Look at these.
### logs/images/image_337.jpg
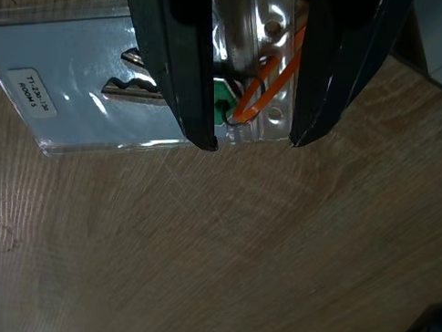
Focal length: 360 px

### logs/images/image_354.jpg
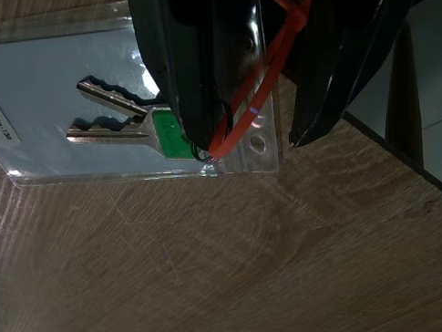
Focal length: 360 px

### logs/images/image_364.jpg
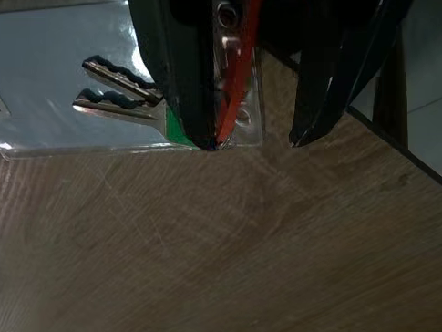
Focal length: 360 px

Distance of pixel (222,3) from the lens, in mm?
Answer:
96 mm
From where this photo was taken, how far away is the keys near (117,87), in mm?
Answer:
132 mm
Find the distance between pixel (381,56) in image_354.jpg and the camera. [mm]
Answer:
75 mm
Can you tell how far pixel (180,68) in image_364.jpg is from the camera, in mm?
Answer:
75 mm
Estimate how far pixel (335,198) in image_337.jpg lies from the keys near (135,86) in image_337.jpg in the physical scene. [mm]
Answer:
112 mm
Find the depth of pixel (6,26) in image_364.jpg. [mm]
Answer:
119 mm
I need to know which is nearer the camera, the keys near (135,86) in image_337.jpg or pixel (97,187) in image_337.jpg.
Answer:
the keys near (135,86) in image_337.jpg
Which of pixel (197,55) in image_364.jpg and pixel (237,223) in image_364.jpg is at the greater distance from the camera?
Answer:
pixel (237,223) in image_364.jpg
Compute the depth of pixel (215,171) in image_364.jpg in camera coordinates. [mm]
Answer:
155 mm
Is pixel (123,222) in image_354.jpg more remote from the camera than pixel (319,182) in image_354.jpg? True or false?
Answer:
true
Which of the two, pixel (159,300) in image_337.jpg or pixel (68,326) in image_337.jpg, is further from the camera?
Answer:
pixel (68,326) in image_337.jpg
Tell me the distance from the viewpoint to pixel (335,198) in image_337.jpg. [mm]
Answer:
187 mm
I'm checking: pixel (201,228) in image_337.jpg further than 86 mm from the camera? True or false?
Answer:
true
